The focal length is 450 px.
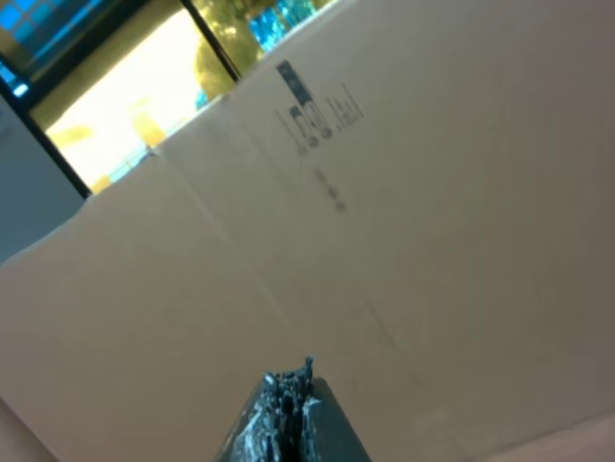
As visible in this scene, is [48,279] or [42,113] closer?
[48,279]

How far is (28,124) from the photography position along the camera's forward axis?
2.92 meters

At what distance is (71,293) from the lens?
2.881 feet

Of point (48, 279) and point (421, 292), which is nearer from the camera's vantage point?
point (421, 292)

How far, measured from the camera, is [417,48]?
61.4 cm

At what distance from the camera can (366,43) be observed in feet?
2.05

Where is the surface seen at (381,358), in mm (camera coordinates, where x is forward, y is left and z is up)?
(768, -125, -215)

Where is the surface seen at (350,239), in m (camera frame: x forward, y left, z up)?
(0.720, -0.069, -0.013)

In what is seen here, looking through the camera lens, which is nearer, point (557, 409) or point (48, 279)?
point (557, 409)

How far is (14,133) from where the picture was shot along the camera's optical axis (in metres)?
2.91

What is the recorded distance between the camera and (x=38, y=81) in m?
2.92

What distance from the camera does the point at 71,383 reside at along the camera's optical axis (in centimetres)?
95.0

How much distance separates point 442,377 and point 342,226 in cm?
30.7

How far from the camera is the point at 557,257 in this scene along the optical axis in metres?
0.67

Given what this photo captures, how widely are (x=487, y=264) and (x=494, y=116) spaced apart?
8.61 inches

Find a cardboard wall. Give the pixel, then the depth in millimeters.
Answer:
[444,193], 671 millimeters

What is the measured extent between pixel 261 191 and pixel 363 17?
29.4 centimetres

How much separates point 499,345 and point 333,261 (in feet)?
0.97
